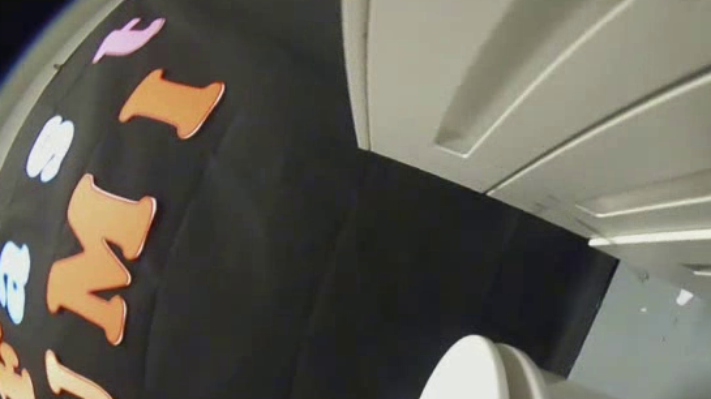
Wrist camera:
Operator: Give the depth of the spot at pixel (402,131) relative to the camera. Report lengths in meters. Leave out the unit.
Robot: 0.358
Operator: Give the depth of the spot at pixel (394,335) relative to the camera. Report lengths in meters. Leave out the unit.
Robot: 1.065
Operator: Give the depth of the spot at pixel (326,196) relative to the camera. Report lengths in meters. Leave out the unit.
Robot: 1.045
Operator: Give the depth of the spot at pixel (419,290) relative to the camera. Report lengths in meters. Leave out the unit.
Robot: 1.058
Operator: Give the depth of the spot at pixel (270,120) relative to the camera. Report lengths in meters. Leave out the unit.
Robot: 1.036
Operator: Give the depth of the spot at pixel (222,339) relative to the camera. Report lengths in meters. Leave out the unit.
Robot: 1.064
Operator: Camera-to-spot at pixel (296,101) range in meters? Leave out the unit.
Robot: 1.034
